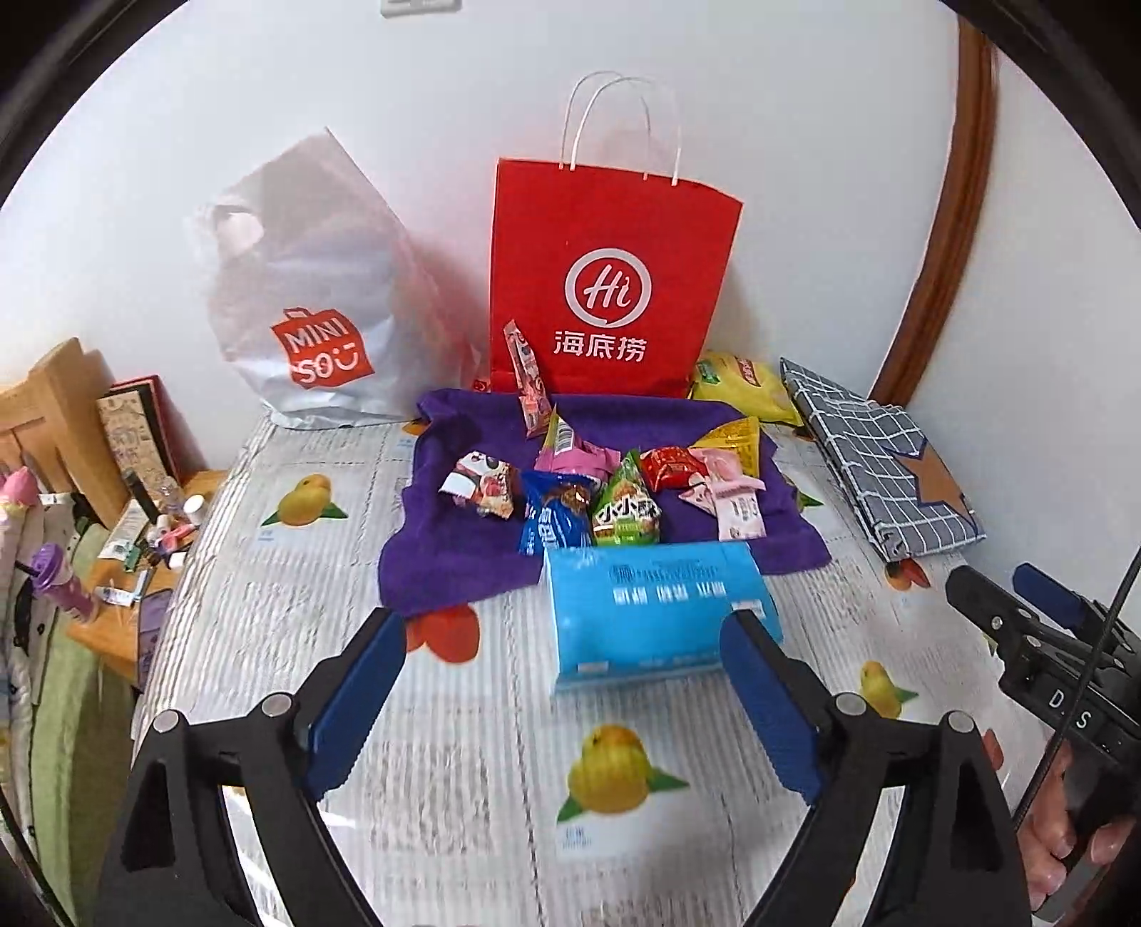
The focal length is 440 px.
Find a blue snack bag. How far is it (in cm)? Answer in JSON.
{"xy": [556, 513], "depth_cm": 30.1}
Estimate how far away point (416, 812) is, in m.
0.198
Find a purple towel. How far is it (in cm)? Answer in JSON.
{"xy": [449, 555], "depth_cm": 29.5}
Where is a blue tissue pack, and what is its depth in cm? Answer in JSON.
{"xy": [635, 612], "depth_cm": 25.6}
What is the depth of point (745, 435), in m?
0.402
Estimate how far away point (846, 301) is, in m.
0.529
